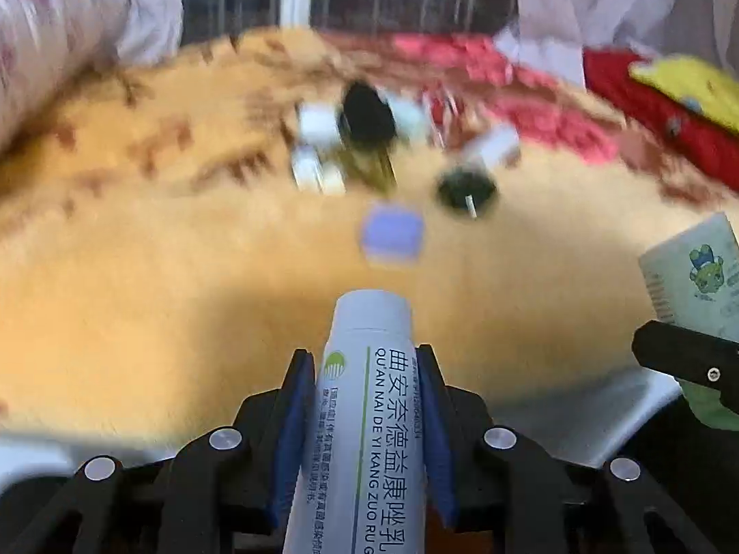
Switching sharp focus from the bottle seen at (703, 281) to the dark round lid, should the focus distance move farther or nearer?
farther
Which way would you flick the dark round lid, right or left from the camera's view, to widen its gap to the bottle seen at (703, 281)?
left
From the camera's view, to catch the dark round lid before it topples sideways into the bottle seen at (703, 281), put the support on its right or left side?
right
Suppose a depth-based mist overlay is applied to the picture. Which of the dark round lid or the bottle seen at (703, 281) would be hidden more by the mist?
the dark round lid
